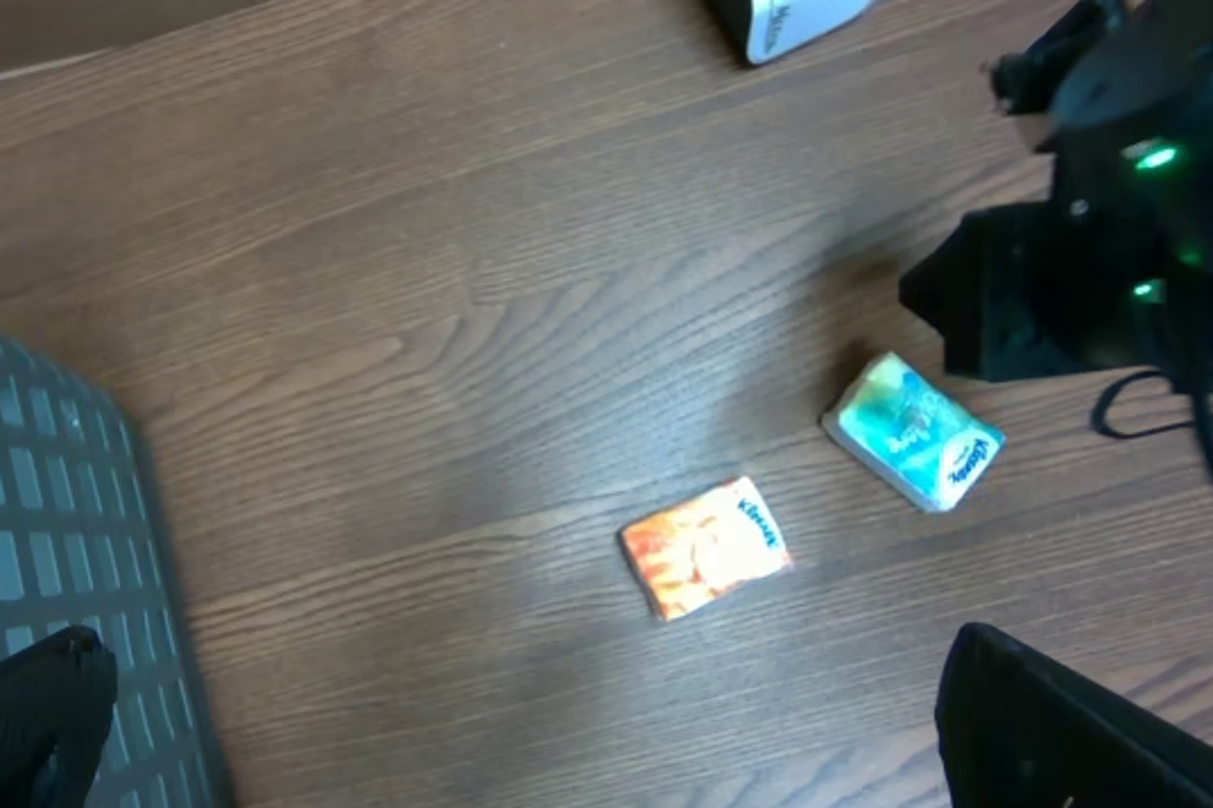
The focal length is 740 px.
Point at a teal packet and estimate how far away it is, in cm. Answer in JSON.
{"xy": [904, 428], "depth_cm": 36.5}
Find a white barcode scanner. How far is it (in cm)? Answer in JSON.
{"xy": [784, 32], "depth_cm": 42.6}
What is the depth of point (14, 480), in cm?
28.8
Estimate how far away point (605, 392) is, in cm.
42.3
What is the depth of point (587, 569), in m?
0.408
